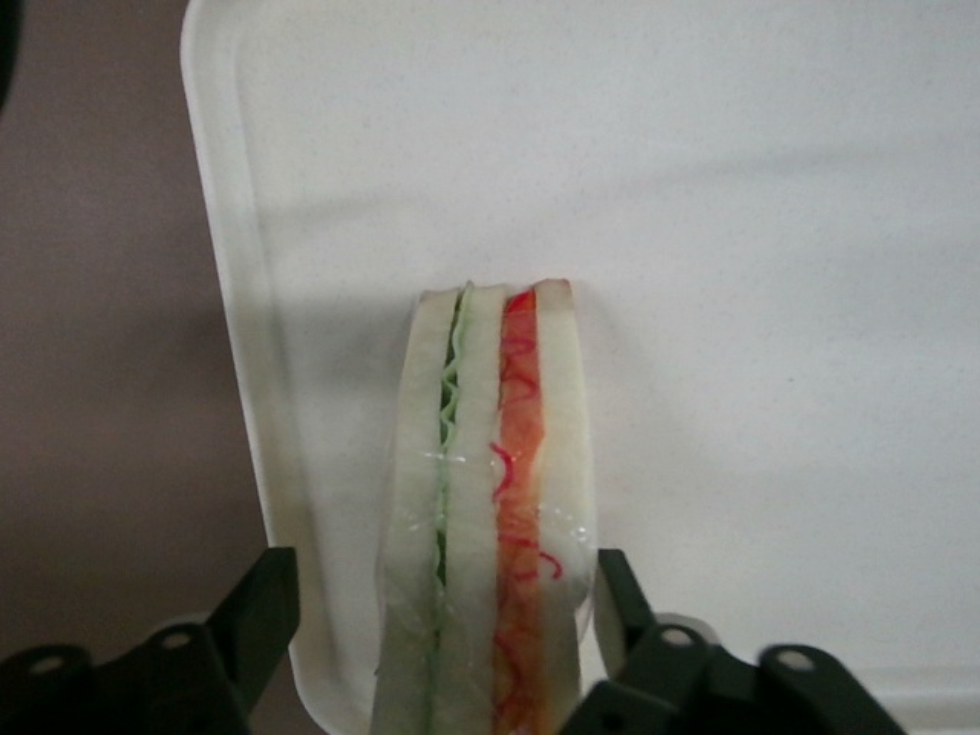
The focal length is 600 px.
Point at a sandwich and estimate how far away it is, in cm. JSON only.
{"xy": [487, 535], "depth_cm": 14.3}
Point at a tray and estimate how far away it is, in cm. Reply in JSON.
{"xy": [746, 176], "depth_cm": 17.8}
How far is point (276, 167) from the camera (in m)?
0.184
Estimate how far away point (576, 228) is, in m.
0.184
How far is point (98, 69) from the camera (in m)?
0.182
